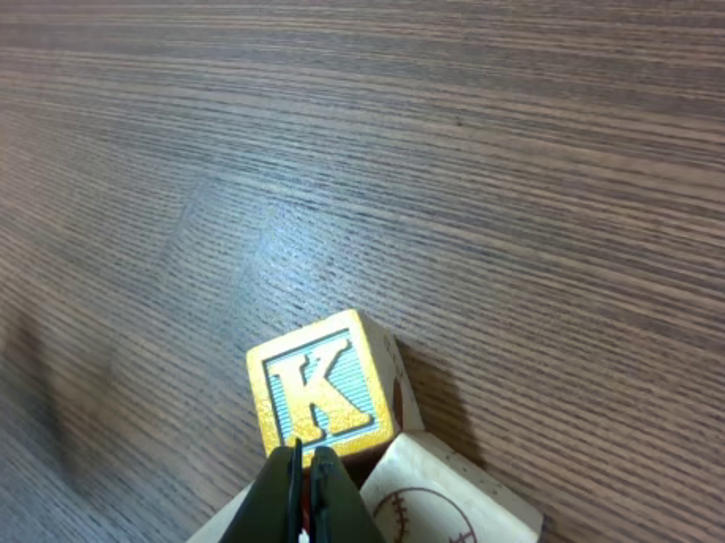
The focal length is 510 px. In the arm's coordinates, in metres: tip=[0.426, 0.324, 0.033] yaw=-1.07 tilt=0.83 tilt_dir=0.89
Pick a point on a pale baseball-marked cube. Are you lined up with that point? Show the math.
Pale baseball-marked cube: at (444, 509)
Where the gripper would land if lowered straight down: (369, 466)
Error right in the picture ≈ 0.023 m
Error up in the picture ≈ -0.007 m
Picture right, in the arm's axes = (cos(yaw), sin(yaw)) = (cos(-1.07), sin(-1.07)) = (0.480, -0.877)
Picture up, in the arm's axes = (-sin(yaw), cos(yaw)) = (0.877, 0.480)
Move = error right × picture right + error up × picture up = 0.023 × (0.480, -0.877) + (-0.007) × (0.877, 0.480) = (0.005, -0.024) m
Target = tip + move = (0.426, 0.324) + (0.005, -0.024) = (0.431, 0.300) m
Distance to move = √(0.005² + (-0.024)²) = 0.025 m
Lined up (within 0.02 m)? 0.025 ≥ 0.02, so no
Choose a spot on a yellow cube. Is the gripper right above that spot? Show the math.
Yellow cube: at (318, 396)
Where the gripper would land if lowered straight down: (369, 466)
Error right in the picture ≈ -0.002 m
Error up in the picture ≈ 0.015 m
Picture right, in the arm's axes = (cos(yaw), sin(yaw)) = (cos(-1.07), sin(-1.07)) = (0.480, -0.877)
Picture up, in the arm's axes = (-sin(yaw), cos(yaw)) = (0.877, 0.480)
Move = error right × picture right + error up × picture up = -0.002 × (0.480, -0.877) + 0.015 × (0.877, 0.480) = (0.012, 0.009) m
Target = tip + move = (0.426, 0.324) + (0.012, 0.009) = (0.438, 0.333) m
Distance to move = √(0.012² + 0.009²) = 0.015 m
Lined up (within 0.02 m)? 0.015 < 0.02, so yes
